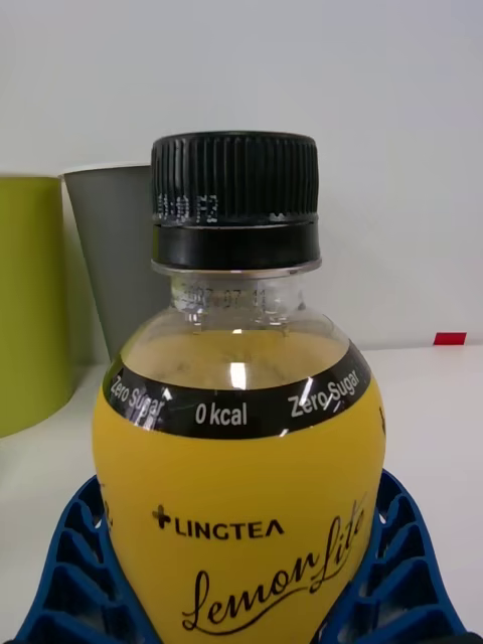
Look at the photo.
From this vantage point, how far off is point (380, 163) (cm)? Number only. Answer: 45.6
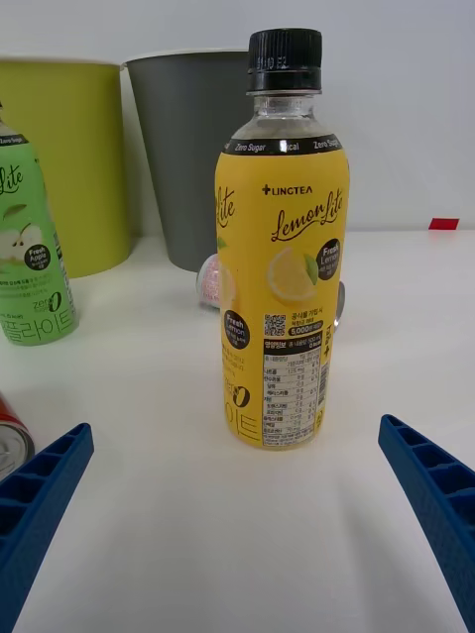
From this vantage point, how far off is the light green bin at pixel (69, 159) (cm)? Number only. Answer: 41.5
